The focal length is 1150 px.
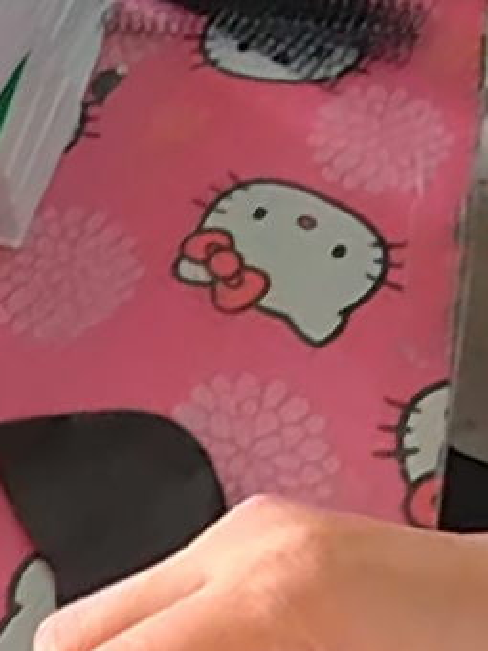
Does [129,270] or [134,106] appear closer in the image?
[129,270]

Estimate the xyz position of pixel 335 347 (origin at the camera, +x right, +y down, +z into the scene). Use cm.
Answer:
(3.5, 0.8, 44.8)

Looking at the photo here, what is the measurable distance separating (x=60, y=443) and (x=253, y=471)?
0.07m

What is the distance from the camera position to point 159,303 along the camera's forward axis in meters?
0.46

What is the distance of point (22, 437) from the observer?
401 millimetres

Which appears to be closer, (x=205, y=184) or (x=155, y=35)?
(x=205, y=184)

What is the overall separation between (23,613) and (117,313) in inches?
4.98

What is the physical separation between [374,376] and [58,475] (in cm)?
12.5

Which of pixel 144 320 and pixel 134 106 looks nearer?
pixel 144 320

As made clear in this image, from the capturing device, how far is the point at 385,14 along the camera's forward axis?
21.56 inches

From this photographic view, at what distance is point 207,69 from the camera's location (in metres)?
0.55

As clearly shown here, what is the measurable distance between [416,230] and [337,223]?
32 mm

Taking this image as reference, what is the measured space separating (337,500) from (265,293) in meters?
0.09

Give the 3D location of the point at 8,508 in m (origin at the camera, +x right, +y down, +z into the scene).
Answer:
(-0.083, 0.064, 0.404)

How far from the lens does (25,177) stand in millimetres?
466

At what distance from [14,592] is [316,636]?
0.682 feet

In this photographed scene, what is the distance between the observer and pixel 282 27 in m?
0.55

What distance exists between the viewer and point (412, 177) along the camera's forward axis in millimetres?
500

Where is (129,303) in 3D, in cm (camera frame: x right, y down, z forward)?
(-4.6, -0.9, 46.1)

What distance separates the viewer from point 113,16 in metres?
0.57

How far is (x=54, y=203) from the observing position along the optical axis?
49.2cm
